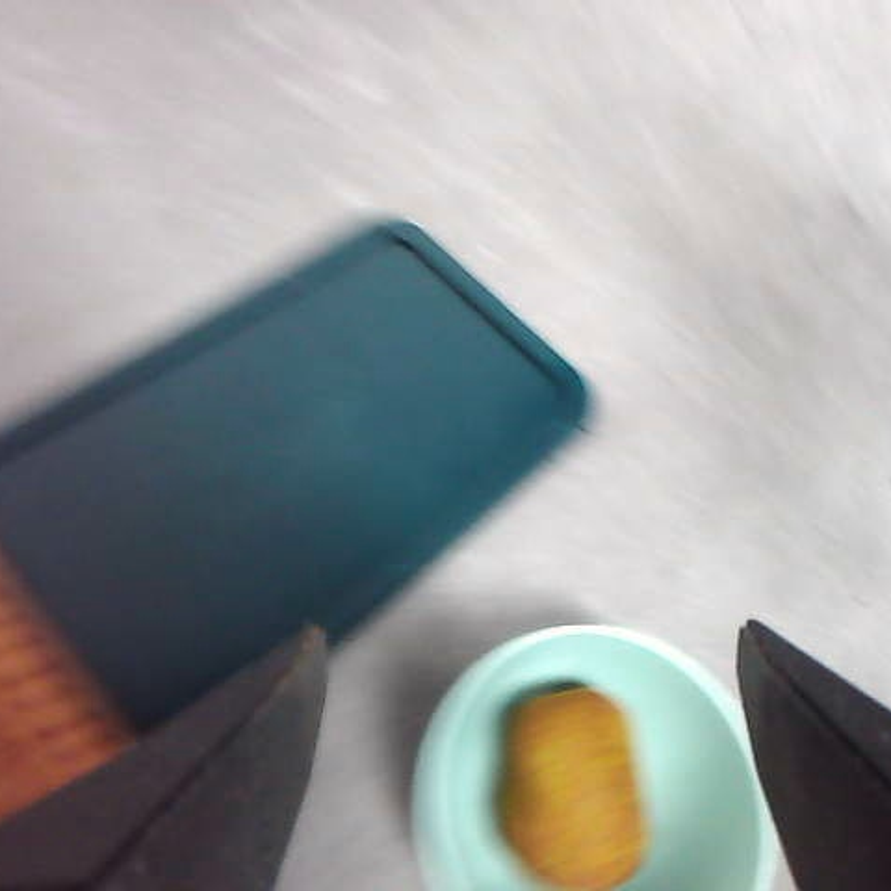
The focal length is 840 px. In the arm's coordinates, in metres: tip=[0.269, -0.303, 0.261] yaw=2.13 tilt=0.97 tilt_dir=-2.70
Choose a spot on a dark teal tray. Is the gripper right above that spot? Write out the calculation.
Dark teal tray: at (264, 474)
Spot straight below the gripper: (441, 874)
Offset right in the picture ≈ -0.086 m
Offset up in the picture ≈ 0.154 m
Picture right, in the arm's axes = (cos(yaw), sin(yaw)) = (cos(2.13), sin(2.13)) = (-0.531, 0.848)
Picture up, in the arm's axes = (-sin(yaw), cos(yaw)) = (-0.848, -0.531)
Move = offset right × picture right + offset up × picture up = -0.086 × (-0.531, 0.848) + 0.154 × (-0.848, -0.531) = (-0.085, -0.155) m
New position = tip + move = (0.269, -0.303) + (-0.085, -0.155) = (0.184, -0.458) m
Distance to move = √((-0.085)² + (-0.155)²) = 0.177 m
Lined up (within 0.02 m)? 0.177 ≥ 0.02, so no
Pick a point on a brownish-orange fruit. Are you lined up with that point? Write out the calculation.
Brownish-orange fruit: at (568, 797)
Spot straight below the gripper: (441, 874)
Offset right in the picture ≈ 0.041 m
Offset up in the picture ≈ 0.020 m
Picture right, in the arm's axes = (cos(yaw), sin(yaw)) = (cos(2.13), sin(2.13)) = (-0.531, 0.848)
Picture up, in the arm's axes = (-sin(yaw), cos(yaw)) = (-0.848, -0.531)
Move = offset right × picture right + offset up × picture up = 0.041 × (-0.531, 0.848) + 0.020 × (-0.848, -0.531) = (-0.039, 0.024) m
New position = tip + move = (0.269, -0.303) + (-0.039, 0.024) = (0.230, -0.279) m
Distance to move = √((-0.039)² + 0.024²) = 0.046 m
Lined up (within 0.02 m)? 0.046 ≥ 0.02, so no
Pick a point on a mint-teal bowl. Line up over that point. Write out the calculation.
Mint-teal bowl: at (713, 843)
Spot straight below the gripper: (441, 874)
Offset right in the picture ≈ 0.098 m
Offset up in the picture ≈ 0.009 m
Picture right, in the arm's axes = (cos(yaw), sin(yaw)) = (cos(2.13), sin(2.13)) = (-0.531, 0.848)
Picture up, in the arm's axes = (-sin(yaw), cos(yaw)) = (-0.848, -0.531)
Move = offset right × picture right + offset up × picture up = 0.098 × (-0.531, 0.848) + 0.009 × (-0.848, -0.531) = (-0.060, 0.078) m
New position = tip + move = (0.269, -0.303) + (-0.060, 0.078) = (0.209, -0.225) m
Distance to move = √((-0.060)² + 0.078²) = 0.098 m
Lined up before moving (within 0.02 m)? 0.098 ≥ 0.02, so no
